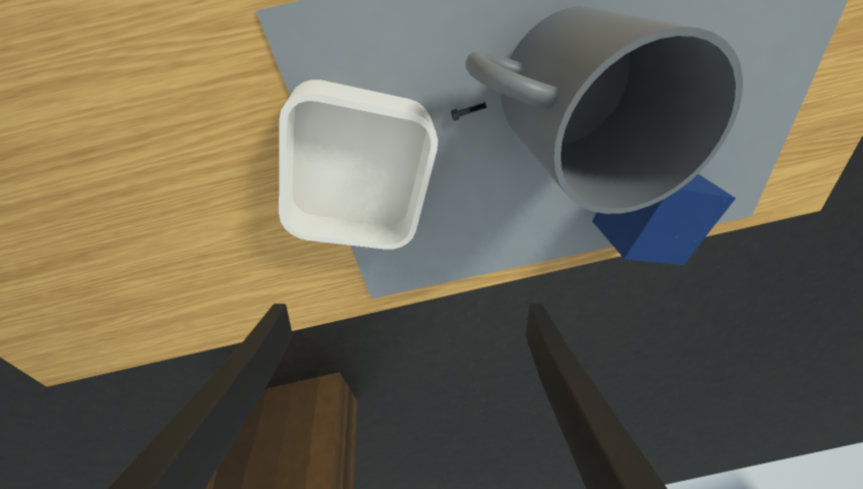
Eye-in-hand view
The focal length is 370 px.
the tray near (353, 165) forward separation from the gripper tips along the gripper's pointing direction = 5 in
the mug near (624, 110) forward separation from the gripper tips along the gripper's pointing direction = 5 in
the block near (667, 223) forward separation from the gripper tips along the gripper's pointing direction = 5 in
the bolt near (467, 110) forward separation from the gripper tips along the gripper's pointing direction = 5 in
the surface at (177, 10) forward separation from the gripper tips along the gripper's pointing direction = 4 in
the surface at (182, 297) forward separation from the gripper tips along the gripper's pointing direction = 5 in
